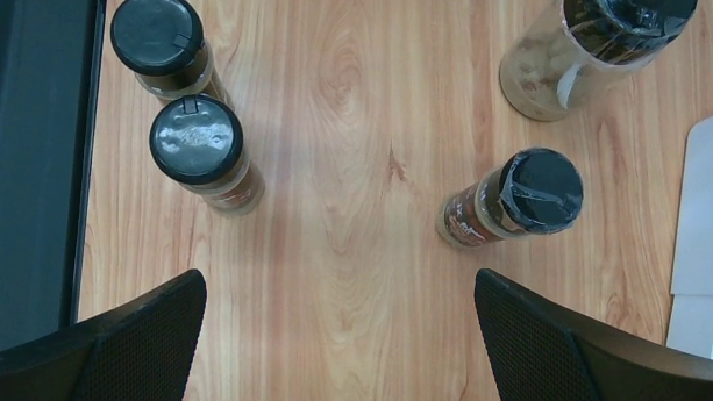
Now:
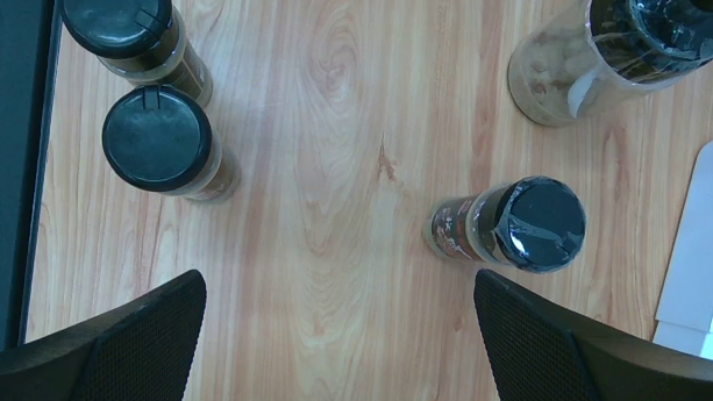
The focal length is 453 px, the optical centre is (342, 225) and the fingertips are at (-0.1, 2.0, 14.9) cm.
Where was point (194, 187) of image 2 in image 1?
[228, 185]
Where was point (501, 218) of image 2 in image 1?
[505, 185]
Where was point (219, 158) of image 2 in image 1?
[248, 159]
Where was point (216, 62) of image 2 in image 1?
[236, 88]
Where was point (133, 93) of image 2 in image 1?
[174, 102]
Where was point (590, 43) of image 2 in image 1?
[568, 35]
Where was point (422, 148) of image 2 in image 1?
[428, 149]
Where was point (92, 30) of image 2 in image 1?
[138, 54]
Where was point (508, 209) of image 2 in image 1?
[511, 177]
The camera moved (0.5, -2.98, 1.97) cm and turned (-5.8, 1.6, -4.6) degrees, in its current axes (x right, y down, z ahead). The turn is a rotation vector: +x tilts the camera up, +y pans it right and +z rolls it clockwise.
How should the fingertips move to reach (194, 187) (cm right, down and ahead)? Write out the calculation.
Same point in image 1: (228, 185)
Lens distortion: small
Corrected for the turn = (228, 185) rotated by (5.8, -1.6, 4.6) degrees = (218, 128)
Shift in y = 128 - 187 = -59 px
Pixels from centre = 128 - 225 = -97 px
Depth = (focal length * move down - pixels from centre * move ahead) / shift = (453 * (-2.98) - (-97) * 1.97) / (-59) = (-1349.94 - (-191.09)) / (-59) = -1158.85 / (-59) = 19.6 cm
Right of the camera = (x - centre x) * depth / focal length = (194 - 342) * 19.6 / 453 = -6.4 cm
Down from the camera = (y - centre y) * depth / focal length = (187 - 225) * 19.6 / 453 = -1.6 cm
From the fingertips = (right, down, depth) - fingertips = (-6.4, -1.6, 19.6) - (-0.1, 2.0, 14.9) = (-6.3, -3.6, 4.7) cm
Between the fingers? no
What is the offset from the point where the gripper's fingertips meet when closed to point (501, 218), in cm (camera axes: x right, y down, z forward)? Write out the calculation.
Same point in image 1: (505, 185)
Lens distortion: small
Corrected for the turn = (505, 185) rotated by (5.8, -1.6, 4.6) degrees = (497, 152)
Shift in y = 152 - 218 = -66 px
Pixels from centre = 152 - 225 = -73 px
Depth = (focal length * move down - pixels from centre * move ahead) / shift = (453 * (-2.98) - (-73) * 1.97) / (-66) = (-1349.94 - (-143.81)) / (-66) = -1206.13 / (-66) = 18.3 cm
Right of the camera = (x - centre x) * depth / focal length = (501 - 342) * 18.3 / 453 = 6.4 cm
Down from the camera = (y - centre y) * depth / focal length = (218 - 225) * 18.3 / 453 = -0.3 cm
From the fingertips = (right, down, depth) - fingertips = (6.4, -0.3, 18.3) - (-0.1, 2.0, 14.9) = (6.5, -2.3, 3.4) cm
Between the fingers? no
